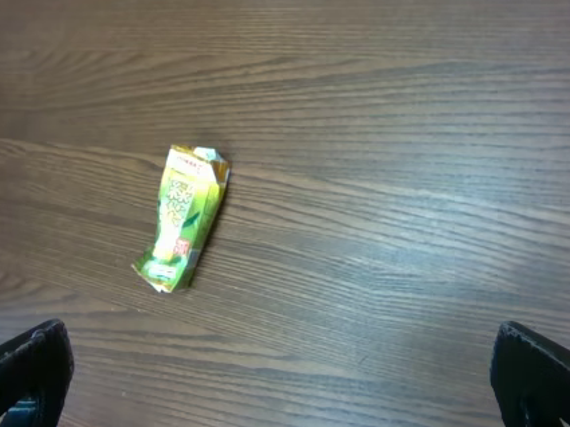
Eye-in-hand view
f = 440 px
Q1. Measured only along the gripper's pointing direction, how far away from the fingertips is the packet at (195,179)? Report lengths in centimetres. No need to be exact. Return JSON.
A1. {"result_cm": 31}

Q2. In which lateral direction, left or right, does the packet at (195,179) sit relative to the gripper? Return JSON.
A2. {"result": "left"}

